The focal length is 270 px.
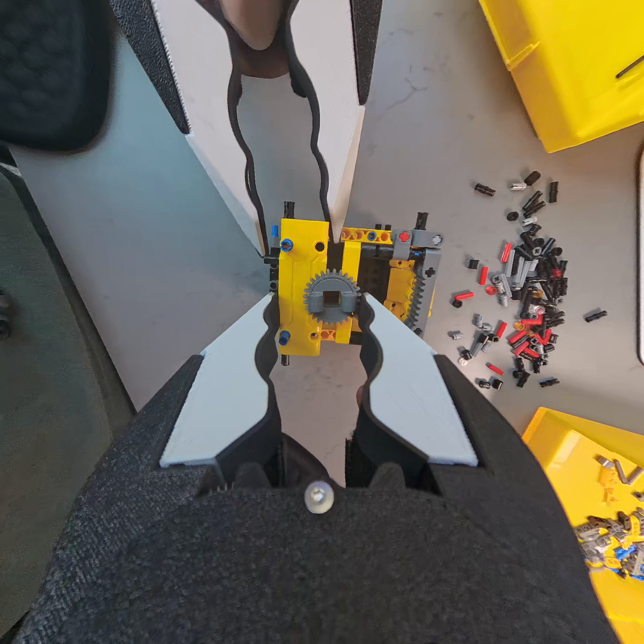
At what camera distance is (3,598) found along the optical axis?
0.184 m

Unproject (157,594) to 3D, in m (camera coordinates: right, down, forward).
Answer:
(-0.024, 0.041, 0.040)

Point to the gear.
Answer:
(331, 296)

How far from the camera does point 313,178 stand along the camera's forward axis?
22.0 cm

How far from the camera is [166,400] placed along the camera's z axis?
75 mm

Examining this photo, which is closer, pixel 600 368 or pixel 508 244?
pixel 508 244

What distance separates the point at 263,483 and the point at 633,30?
1.204 ft

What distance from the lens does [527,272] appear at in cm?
24.0

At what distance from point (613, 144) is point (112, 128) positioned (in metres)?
0.395

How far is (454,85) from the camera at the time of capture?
0.205 metres

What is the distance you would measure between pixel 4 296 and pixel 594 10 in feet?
1.518

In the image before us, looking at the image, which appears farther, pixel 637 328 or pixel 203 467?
pixel 637 328

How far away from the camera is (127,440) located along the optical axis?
0.065 m

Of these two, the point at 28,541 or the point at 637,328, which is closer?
the point at 28,541

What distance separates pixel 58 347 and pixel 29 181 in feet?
0.443

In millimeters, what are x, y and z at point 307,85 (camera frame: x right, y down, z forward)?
(-7, -103, 118)

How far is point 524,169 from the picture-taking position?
22.1 centimetres

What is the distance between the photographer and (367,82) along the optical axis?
0.115 metres
